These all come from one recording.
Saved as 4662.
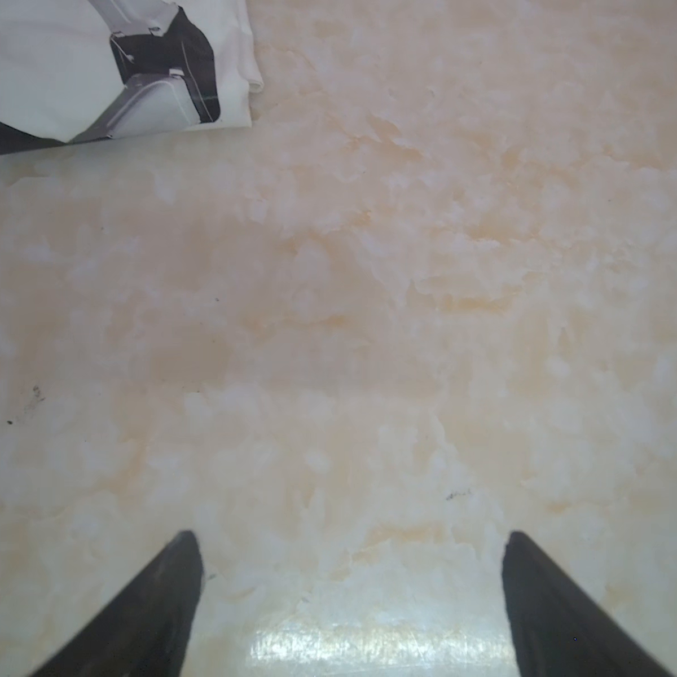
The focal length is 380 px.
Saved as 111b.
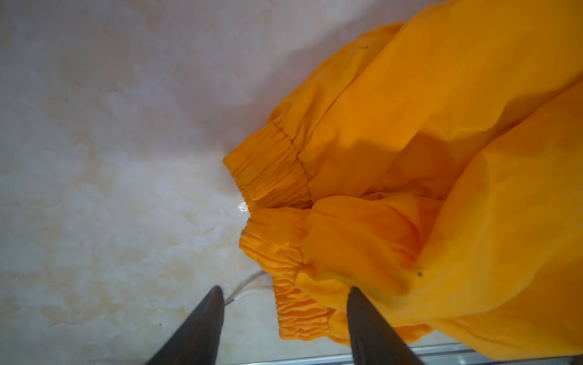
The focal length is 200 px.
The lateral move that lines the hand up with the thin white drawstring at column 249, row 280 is 0.033 m to the left.
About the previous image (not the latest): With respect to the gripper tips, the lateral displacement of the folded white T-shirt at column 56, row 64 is 0.177 m to the left.
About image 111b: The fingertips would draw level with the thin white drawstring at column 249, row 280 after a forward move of 0.077 m.
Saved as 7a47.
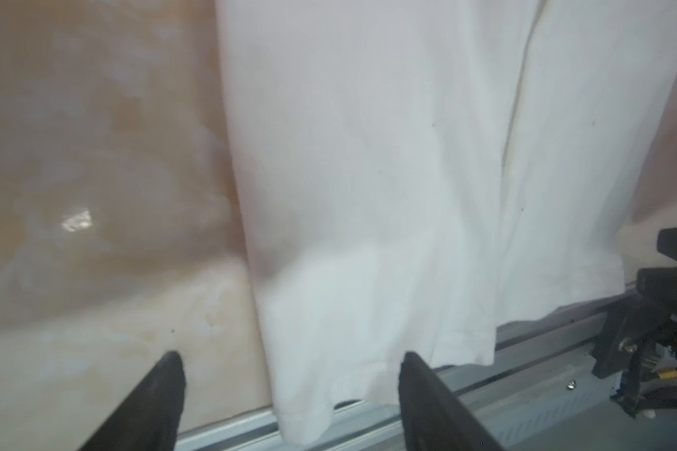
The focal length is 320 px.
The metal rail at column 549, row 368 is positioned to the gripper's right.
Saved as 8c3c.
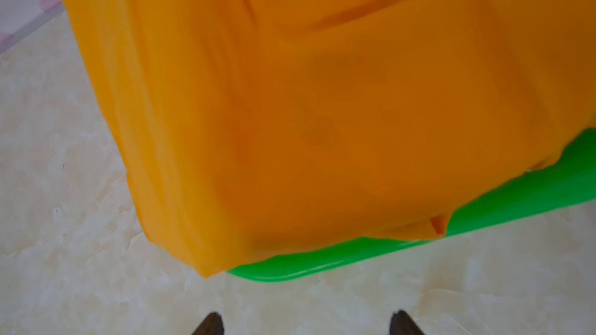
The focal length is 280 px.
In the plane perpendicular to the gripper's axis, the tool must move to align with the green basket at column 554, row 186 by 0.113 m to the right and 0.025 m up.
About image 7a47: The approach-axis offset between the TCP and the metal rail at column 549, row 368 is 0.101 m.
